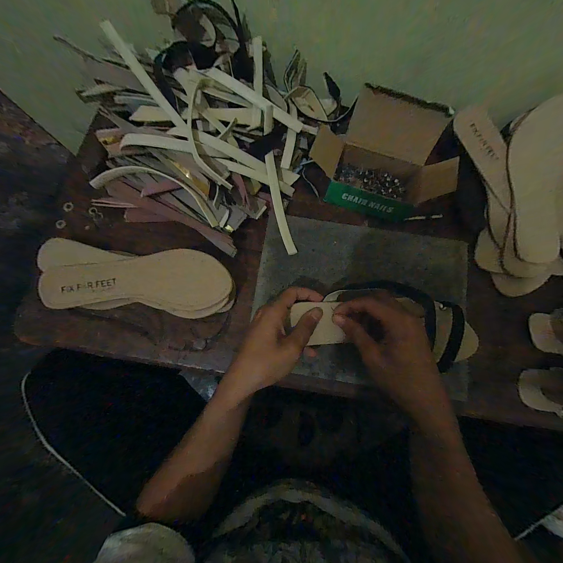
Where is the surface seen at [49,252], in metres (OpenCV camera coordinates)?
(-0.295, -0.037, 0.306)

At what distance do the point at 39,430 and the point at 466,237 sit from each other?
621mm

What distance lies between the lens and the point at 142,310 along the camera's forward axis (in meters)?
0.323

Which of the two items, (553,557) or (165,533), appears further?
(553,557)

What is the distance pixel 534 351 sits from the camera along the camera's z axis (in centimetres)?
32.2

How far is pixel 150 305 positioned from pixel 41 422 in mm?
185

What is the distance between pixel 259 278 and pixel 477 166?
362mm

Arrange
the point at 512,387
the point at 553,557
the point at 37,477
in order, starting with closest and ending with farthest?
the point at 37,477 < the point at 512,387 < the point at 553,557

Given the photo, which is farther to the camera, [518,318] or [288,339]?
[518,318]

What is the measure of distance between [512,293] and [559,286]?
0.077 m

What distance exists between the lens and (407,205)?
0.356 m

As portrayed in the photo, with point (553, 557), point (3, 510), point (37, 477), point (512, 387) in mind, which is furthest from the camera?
point (553, 557)

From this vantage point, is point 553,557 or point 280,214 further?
point 553,557

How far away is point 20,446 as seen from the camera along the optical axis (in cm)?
26.6

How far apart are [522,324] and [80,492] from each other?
0.629 m

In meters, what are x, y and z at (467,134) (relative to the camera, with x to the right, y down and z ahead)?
(0.274, -0.216, 0.353)

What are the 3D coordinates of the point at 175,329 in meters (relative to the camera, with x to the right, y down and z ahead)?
(-0.144, 0.065, 0.325)

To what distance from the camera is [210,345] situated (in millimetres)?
328

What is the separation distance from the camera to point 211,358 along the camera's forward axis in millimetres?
327

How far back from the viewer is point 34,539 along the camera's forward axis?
0.857 feet

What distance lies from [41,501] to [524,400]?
0.605 m

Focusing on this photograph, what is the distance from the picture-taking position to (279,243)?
334 millimetres

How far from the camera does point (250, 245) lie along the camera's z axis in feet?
1.147
